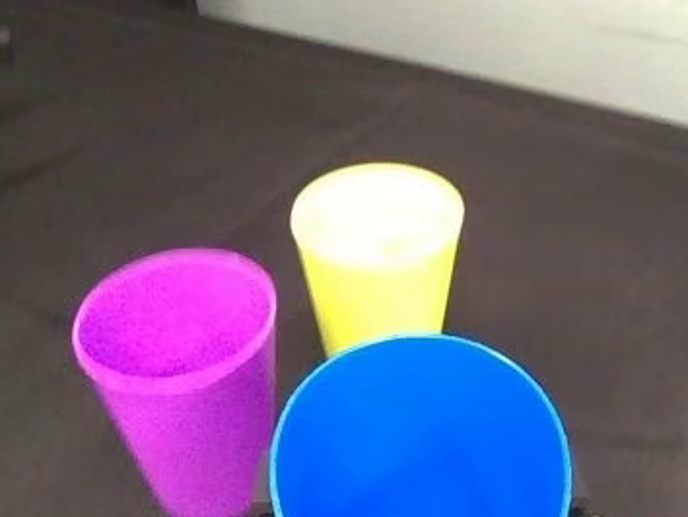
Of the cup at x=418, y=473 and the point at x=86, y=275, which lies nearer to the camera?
The cup at x=418, y=473.

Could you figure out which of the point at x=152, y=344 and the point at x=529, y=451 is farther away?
The point at x=152, y=344.

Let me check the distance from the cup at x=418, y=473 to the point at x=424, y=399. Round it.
Approx. 2 cm.

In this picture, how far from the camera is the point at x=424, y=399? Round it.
Approx. 18 cm.

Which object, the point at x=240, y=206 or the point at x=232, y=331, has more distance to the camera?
The point at x=240, y=206.

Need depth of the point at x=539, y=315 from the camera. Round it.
Approx. 36 cm.

